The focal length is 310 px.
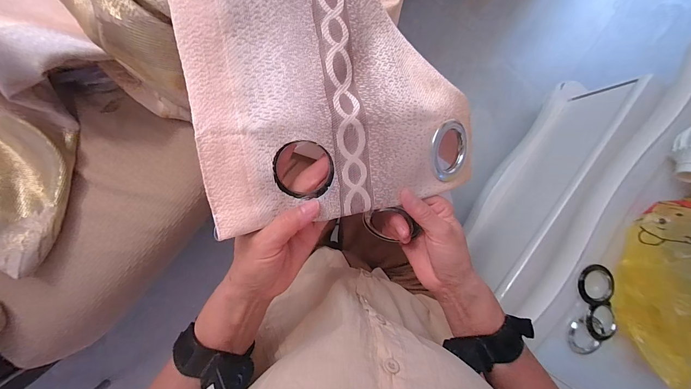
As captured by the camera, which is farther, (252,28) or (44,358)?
(44,358)

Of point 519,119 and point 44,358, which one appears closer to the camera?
point 44,358

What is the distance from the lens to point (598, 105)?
28.08 inches

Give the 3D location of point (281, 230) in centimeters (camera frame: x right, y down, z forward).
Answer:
(-5.2, 2.9, 24.6)

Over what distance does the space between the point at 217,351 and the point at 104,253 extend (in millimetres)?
270

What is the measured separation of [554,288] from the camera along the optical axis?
0.51 meters

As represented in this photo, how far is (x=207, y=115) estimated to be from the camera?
0.23 meters

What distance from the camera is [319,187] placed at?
0.27 meters

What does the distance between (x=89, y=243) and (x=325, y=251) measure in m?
0.33

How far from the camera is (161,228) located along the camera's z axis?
1.478ft

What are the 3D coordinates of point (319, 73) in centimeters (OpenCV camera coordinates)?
(-2.1, -9.7, 24.6)

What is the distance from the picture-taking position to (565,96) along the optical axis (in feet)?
2.69

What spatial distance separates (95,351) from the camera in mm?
804

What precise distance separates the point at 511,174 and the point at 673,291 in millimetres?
427

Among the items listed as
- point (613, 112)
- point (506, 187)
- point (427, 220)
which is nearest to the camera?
point (427, 220)

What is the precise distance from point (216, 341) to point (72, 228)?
1.007 ft

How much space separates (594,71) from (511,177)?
0.46 meters

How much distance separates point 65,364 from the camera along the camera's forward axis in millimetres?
759

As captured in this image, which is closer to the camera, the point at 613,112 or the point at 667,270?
the point at 667,270

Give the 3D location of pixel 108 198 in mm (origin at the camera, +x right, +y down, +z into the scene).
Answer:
(-332, 5, 429)

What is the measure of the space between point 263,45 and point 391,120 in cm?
12.0

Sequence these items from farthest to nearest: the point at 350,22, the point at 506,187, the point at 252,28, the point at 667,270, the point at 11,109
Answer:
1. the point at 506,187
2. the point at 667,270
3. the point at 11,109
4. the point at 350,22
5. the point at 252,28

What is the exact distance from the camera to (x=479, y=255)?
2.412 ft
